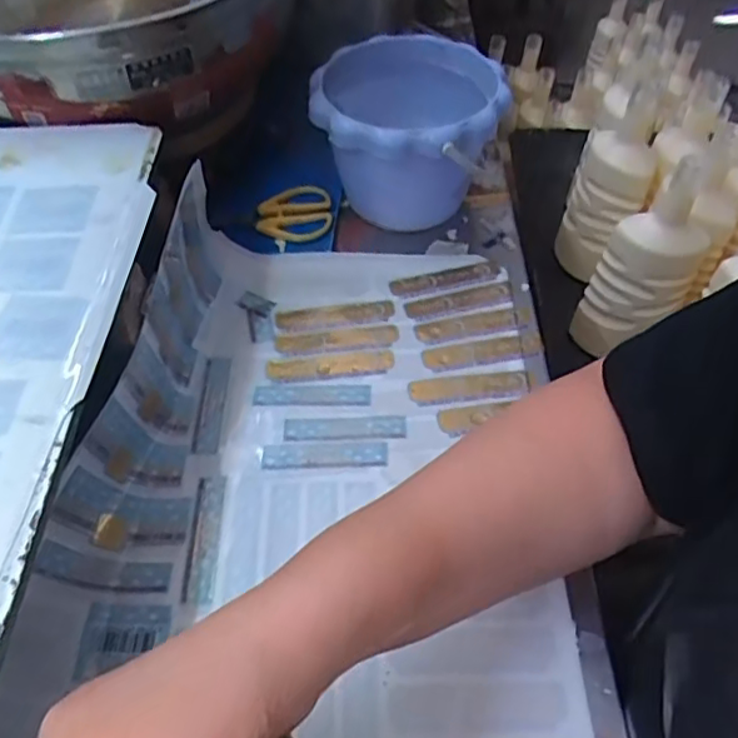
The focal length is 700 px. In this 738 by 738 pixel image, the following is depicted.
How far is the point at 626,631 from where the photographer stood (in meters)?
0.464

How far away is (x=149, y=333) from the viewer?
0.433 meters

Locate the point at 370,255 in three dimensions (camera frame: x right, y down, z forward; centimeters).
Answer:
(0.2, -9.2, 57.1)

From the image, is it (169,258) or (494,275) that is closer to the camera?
(169,258)

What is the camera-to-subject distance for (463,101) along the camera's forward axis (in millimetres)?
564

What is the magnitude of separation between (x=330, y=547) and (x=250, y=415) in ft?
0.735

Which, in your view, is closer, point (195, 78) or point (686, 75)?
point (195, 78)

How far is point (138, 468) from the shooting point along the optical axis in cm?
45.3

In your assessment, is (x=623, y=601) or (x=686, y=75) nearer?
(x=623, y=601)

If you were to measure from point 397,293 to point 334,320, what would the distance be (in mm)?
58

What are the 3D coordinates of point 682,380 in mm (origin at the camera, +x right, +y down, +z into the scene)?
(145, 5, 324)

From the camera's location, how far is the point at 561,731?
1.198ft

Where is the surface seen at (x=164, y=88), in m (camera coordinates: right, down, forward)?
(-0.136, -0.187, 0.468)

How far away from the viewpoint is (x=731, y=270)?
27.37 inches

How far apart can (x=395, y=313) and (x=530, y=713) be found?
294 mm

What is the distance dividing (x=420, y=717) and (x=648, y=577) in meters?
0.185

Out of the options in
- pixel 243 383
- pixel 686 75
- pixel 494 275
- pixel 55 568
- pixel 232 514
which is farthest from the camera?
pixel 686 75

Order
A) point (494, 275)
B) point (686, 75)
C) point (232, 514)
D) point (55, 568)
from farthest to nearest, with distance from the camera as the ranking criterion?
point (686, 75) > point (494, 275) > point (232, 514) > point (55, 568)

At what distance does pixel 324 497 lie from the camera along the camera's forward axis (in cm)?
44.1

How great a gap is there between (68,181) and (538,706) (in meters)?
0.412

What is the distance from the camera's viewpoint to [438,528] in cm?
27.9

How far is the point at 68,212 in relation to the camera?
42.4 cm

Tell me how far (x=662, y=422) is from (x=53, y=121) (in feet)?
1.395
